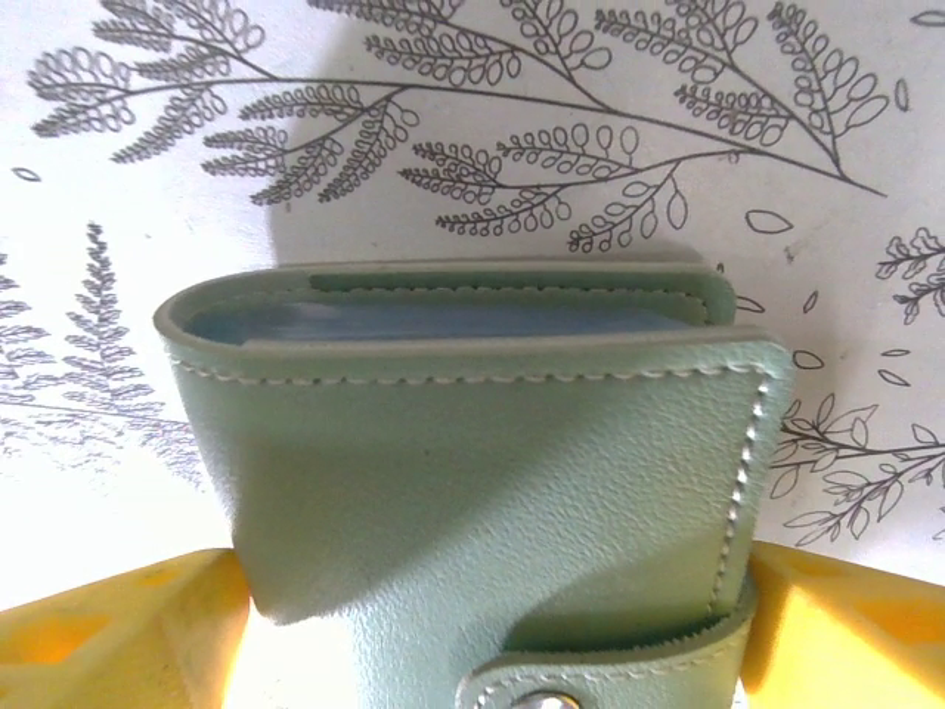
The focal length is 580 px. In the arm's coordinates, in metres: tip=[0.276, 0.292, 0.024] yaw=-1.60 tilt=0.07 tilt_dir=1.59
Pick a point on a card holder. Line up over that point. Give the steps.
Card holder: at (488, 488)
Where the gripper would land: (484, 573)
Gap right in the image ≈ 0.002 m
Gap up in the image ≈ 0.028 m
Image right, in the arm's axes = (cos(yaw), sin(yaw)) = (cos(-1.60), sin(-1.60)) = (-0.029, -1.000)
Image up, in the arm's axes = (-sin(yaw), cos(yaw)) = (1.000, -0.029)
Move = gap right × image right + gap up × image up = 0.002 × (-0.029, -1.000) + 0.028 × (1.000, -0.029) = (0.028, -0.003) m
Goal = tip + move = (0.276, 0.292) + (0.028, -0.003) = (0.304, 0.289) m
Length of the move = √(0.028² + (-0.003)²) = 0.028 m
Already lined up (within 0.02 m)? 0.028 ≥ 0.02, so no
